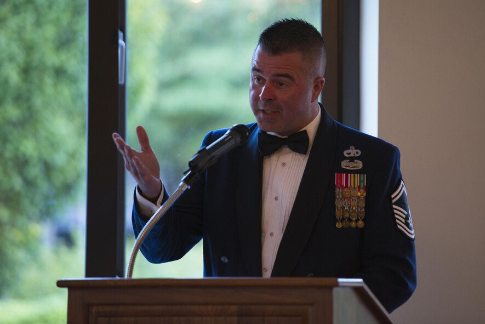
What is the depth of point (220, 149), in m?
5.357
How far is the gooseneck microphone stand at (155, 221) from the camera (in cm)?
530.0
